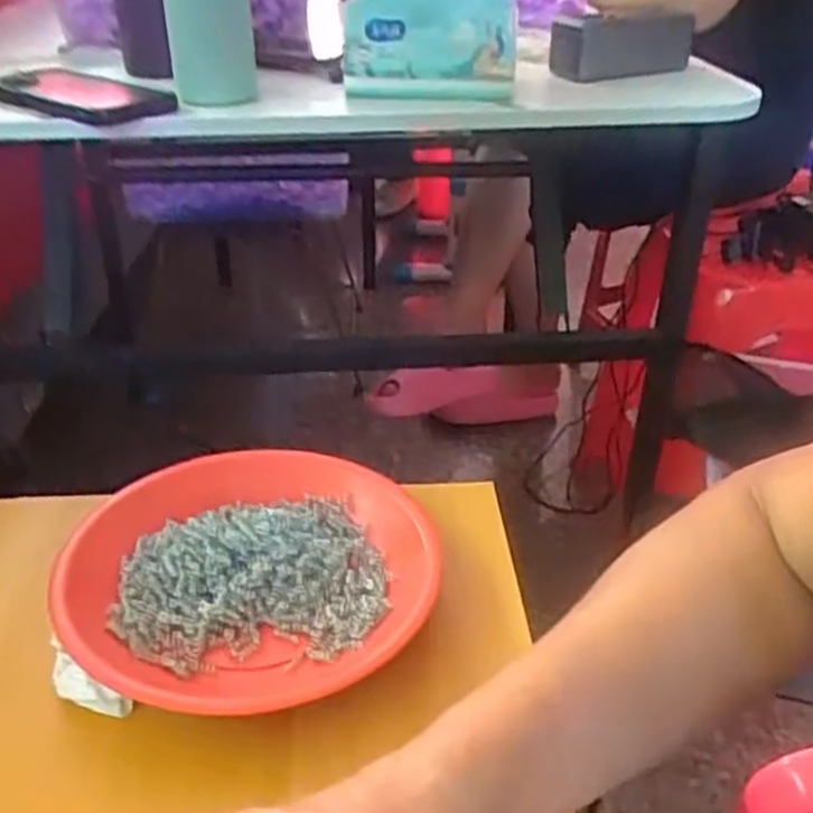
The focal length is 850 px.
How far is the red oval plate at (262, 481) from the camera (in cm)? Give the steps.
Edge pixels: (49, 582), (440, 582)
True size ≈ 21.1 cm
Apparent size = 440 − 49 = 391 px
Distance from the camera = focal length × true size ÷ apparent size = 850 × 21.1 ÷ 391 = 45.9 cm
